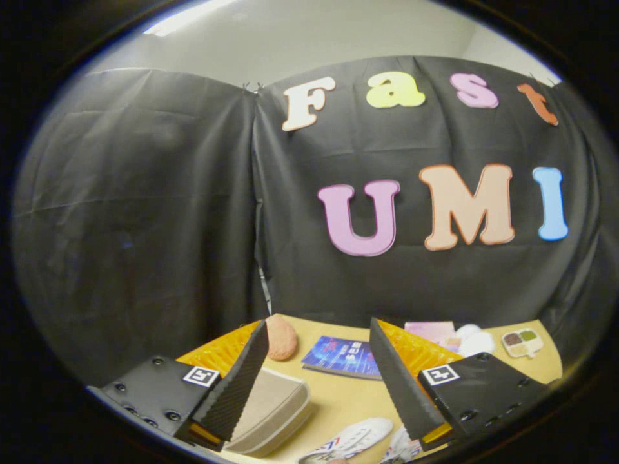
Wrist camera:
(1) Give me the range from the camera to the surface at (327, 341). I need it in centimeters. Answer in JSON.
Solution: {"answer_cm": 57.3}
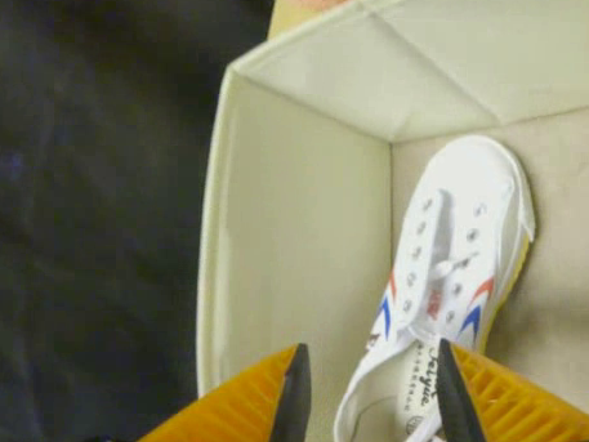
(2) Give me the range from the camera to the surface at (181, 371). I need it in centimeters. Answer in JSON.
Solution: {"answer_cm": 54.6}
